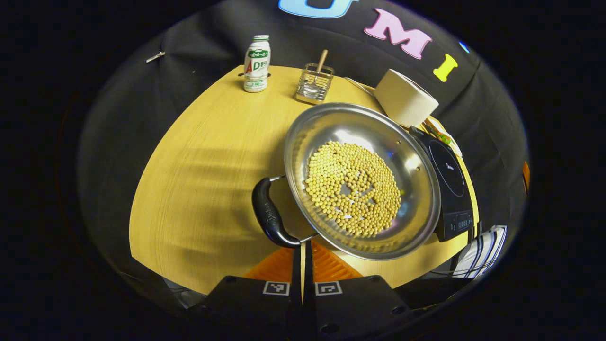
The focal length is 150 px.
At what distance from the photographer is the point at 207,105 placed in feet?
0.91

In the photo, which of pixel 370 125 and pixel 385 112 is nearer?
pixel 370 125

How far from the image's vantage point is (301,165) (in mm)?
225

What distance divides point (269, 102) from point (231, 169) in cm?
22.0

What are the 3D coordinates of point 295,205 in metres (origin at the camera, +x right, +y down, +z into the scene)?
(-0.010, 0.051, 0.208)

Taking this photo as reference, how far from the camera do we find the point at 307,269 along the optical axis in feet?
0.28

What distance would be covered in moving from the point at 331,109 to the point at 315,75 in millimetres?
123

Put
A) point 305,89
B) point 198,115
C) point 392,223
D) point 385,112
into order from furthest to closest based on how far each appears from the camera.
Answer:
point 385,112, point 305,89, point 198,115, point 392,223

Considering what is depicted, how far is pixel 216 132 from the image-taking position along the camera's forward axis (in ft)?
0.80

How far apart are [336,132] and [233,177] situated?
201 mm

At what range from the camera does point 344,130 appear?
0.28 m

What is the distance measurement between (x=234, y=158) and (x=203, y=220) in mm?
120

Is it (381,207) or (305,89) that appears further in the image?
(305,89)

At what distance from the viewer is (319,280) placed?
73 millimetres

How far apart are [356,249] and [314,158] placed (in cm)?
16.6

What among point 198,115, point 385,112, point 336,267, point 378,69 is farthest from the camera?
point 378,69

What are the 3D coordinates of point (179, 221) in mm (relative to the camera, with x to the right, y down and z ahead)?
(-175, 79, 152)

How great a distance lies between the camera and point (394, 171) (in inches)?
10.79

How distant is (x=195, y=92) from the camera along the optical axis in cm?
50.0

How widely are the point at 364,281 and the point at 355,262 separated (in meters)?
0.15

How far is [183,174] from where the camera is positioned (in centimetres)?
18.9

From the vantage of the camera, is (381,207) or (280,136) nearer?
(381,207)

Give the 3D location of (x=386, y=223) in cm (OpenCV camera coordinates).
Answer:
(13.7, 9.4, 21.0)
